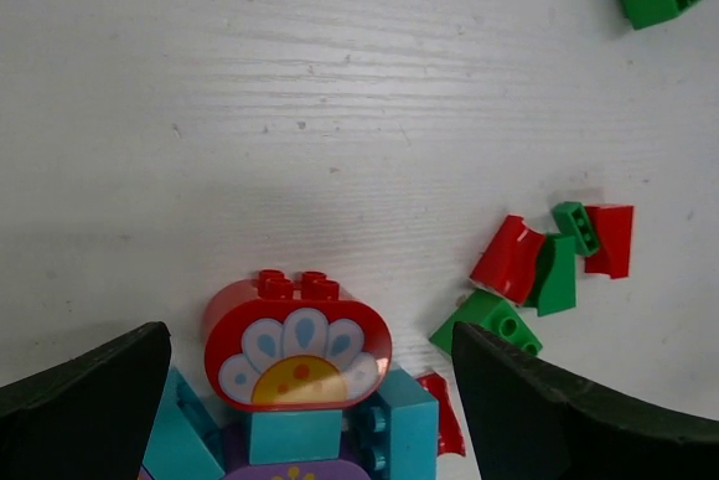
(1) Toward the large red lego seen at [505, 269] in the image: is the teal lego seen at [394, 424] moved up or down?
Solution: up
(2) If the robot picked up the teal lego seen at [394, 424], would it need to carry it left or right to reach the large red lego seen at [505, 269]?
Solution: right
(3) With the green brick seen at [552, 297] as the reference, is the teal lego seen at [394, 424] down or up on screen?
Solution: down
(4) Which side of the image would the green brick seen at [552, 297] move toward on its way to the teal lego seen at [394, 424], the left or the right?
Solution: left
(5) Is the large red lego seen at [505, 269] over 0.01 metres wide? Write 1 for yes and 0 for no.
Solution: 1
